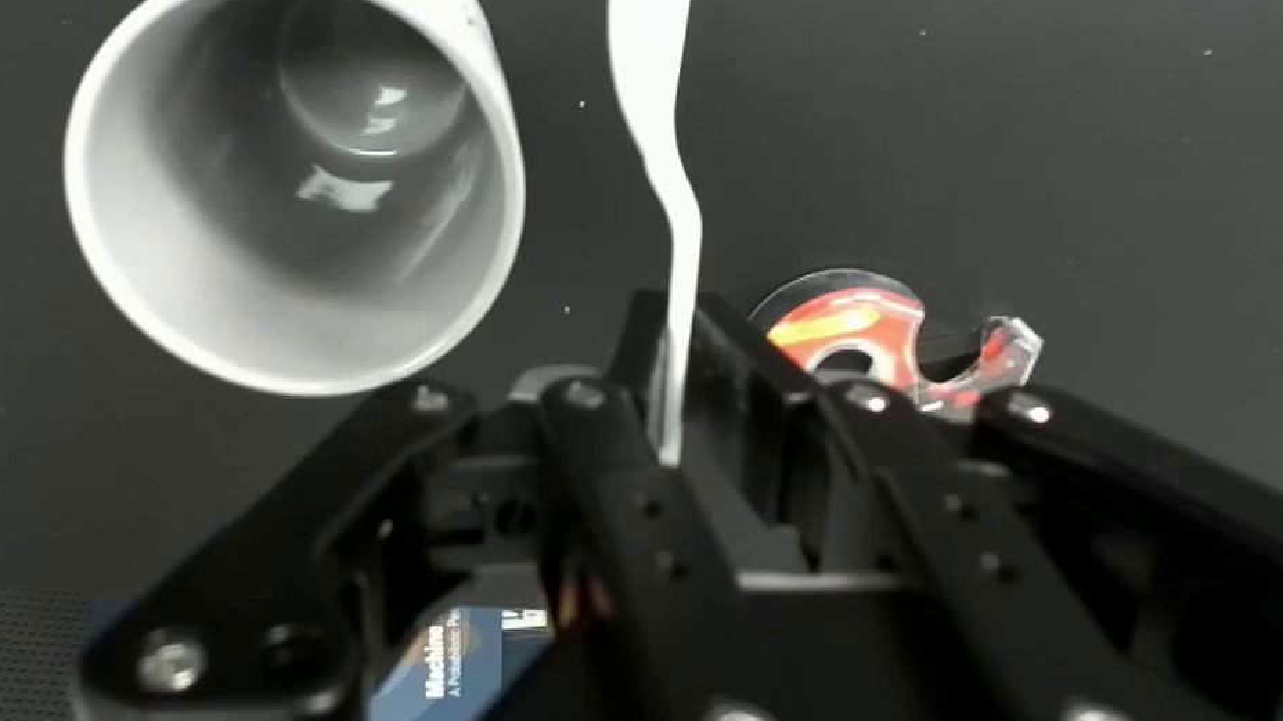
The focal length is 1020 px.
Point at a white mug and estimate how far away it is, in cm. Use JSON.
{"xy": [292, 159], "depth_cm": 29.4}
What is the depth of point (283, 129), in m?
0.298
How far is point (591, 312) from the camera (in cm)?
33.4
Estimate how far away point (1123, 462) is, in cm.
11.3
